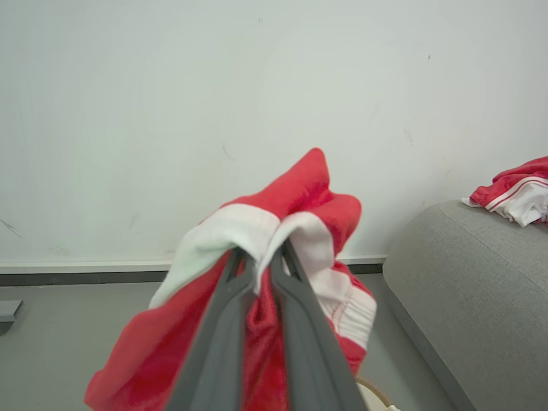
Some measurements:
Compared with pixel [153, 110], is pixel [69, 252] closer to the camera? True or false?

False

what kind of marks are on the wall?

a few small dark scuffs

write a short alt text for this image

A gripper holds up a bunched red and white garment in front of a pale wall.

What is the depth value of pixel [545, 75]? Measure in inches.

Roughly 27 inches

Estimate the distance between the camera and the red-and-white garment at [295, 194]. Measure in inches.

Roughly 4 inches

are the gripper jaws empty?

no, they're holding fabric

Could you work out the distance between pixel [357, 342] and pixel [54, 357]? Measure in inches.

Roughly 27 inches

